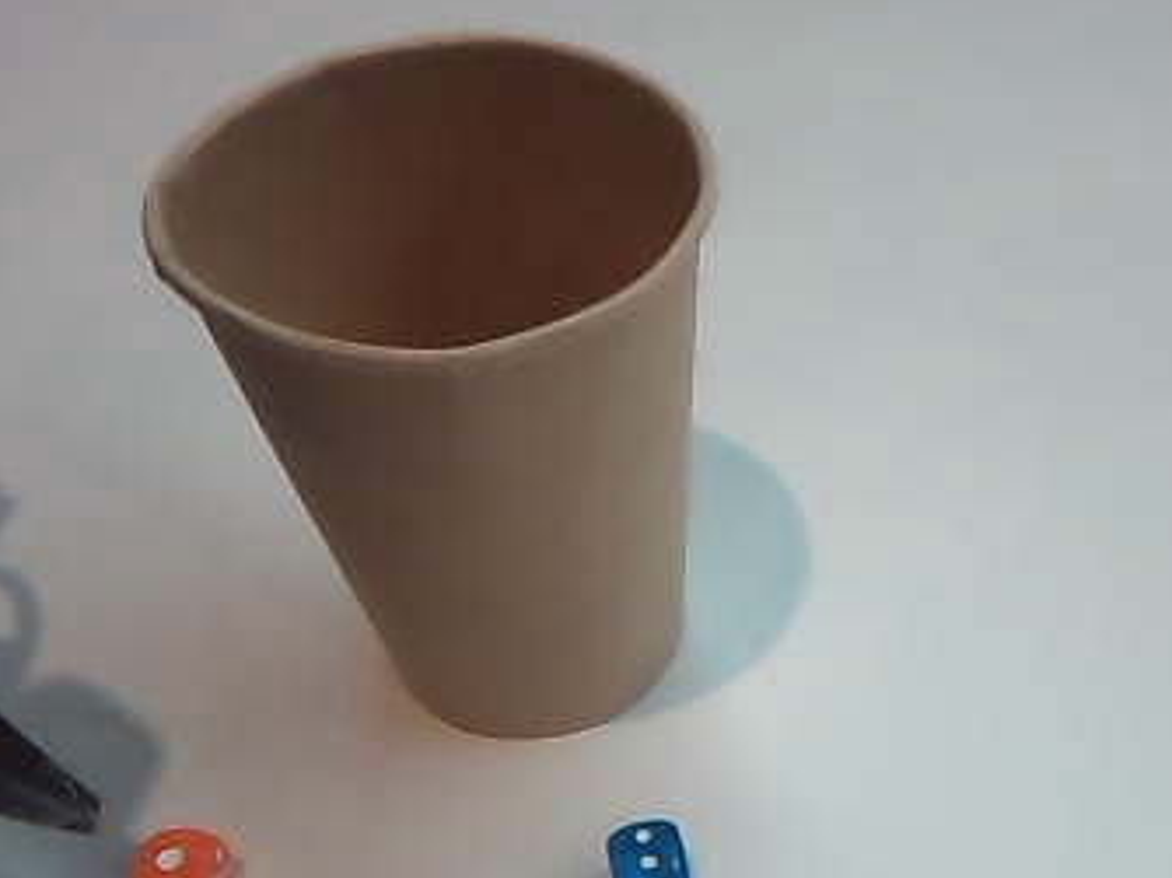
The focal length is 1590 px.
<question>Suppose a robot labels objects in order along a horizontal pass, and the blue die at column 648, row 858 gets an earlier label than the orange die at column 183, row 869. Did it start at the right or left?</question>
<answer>right</answer>
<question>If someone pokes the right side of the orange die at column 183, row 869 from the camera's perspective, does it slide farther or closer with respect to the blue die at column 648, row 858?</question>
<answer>farther</answer>
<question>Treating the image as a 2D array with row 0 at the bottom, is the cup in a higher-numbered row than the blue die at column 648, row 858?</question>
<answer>yes</answer>
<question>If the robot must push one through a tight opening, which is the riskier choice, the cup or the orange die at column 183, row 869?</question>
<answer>the cup</answer>
